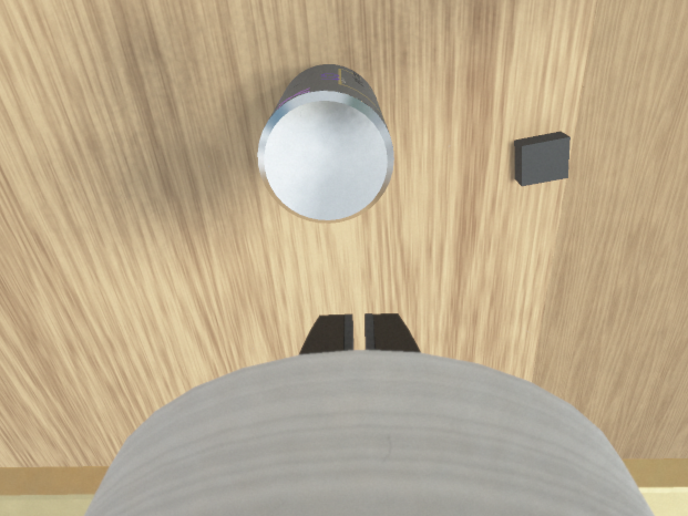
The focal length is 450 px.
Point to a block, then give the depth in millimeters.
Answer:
(542, 158), 338 millimeters

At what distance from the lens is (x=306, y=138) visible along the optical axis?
23.5 centimetres

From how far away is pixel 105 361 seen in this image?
0.46 meters

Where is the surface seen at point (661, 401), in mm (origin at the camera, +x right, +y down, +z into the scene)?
(1061, 479, 1498)

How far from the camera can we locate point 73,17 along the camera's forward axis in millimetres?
303

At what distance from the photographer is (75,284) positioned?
0.41 m

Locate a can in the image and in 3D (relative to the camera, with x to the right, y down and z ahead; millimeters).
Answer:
[326,146], at (-9, -58, 237)

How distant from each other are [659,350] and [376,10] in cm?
151.0

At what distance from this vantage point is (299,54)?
31.5 cm

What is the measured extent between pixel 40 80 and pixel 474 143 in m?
0.32

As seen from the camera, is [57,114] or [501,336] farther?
[501,336]

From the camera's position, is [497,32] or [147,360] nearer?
[497,32]

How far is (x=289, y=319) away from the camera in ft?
1.42

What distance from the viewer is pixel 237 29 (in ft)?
1.01

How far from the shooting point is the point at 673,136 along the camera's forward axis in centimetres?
105.0

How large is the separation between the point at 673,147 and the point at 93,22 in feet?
4.00

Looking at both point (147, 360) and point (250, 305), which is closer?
point (250, 305)

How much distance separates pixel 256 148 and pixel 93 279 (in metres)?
0.20

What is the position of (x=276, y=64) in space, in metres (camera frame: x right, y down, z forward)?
(-0.048, -0.136, 0.318)
